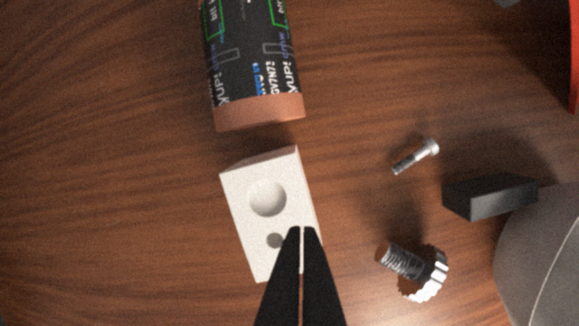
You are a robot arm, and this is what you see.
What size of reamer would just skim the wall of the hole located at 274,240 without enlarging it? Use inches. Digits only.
0.4
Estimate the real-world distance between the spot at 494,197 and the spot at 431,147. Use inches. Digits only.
2.5
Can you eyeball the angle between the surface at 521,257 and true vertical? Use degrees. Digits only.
15
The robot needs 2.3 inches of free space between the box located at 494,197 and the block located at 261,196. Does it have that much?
Yep
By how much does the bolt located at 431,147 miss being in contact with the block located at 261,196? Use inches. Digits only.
2.6
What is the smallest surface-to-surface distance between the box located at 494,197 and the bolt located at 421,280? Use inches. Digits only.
1.2
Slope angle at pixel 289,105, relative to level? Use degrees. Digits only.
46
